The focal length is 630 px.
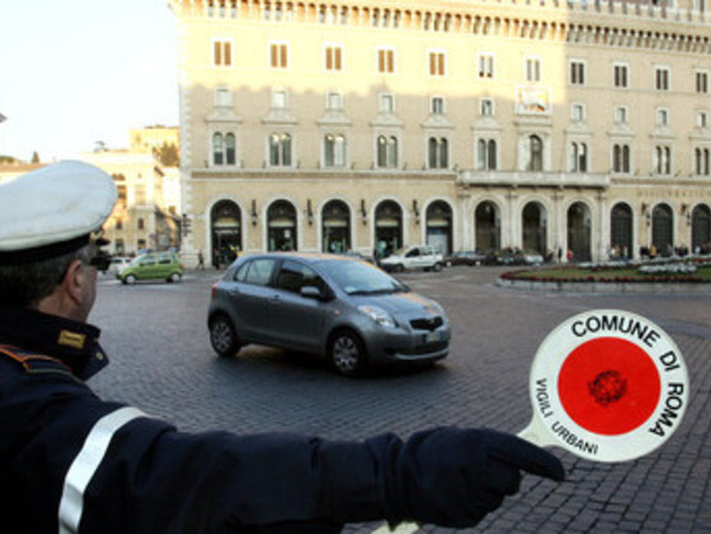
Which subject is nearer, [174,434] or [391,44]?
[174,434]

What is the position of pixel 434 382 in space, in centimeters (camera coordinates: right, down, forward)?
(102, 150, 821)

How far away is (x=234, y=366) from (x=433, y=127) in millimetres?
45516

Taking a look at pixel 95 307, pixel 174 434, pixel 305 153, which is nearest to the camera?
pixel 174 434

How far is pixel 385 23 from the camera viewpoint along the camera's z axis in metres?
51.5

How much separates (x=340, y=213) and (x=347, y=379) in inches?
1699

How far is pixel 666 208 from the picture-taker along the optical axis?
5850 cm

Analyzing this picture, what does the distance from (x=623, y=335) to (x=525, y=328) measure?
11.9m

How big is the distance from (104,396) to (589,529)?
19.8ft

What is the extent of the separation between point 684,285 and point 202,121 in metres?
37.4

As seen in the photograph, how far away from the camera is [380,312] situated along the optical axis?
866 cm

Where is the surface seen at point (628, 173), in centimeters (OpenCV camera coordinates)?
(2454, -837, 5716)

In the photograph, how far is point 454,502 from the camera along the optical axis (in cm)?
117

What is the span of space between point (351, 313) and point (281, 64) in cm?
4425

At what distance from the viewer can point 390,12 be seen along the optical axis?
51296 millimetres

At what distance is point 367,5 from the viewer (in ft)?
166

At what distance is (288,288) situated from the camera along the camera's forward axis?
962 centimetres

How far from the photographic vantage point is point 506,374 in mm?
8508

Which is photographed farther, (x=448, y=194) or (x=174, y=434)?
(x=448, y=194)

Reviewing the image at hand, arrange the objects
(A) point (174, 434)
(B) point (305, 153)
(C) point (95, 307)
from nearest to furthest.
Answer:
1. (A) point (174, 434)
2. (C) point (95, 307)
3. (B) point (305, 153)

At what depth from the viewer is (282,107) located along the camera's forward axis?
49636 mm

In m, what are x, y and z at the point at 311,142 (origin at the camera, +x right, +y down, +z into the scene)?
(-3.56, -9.91, 50.48)

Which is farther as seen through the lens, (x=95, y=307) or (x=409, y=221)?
(x=409, y=221)
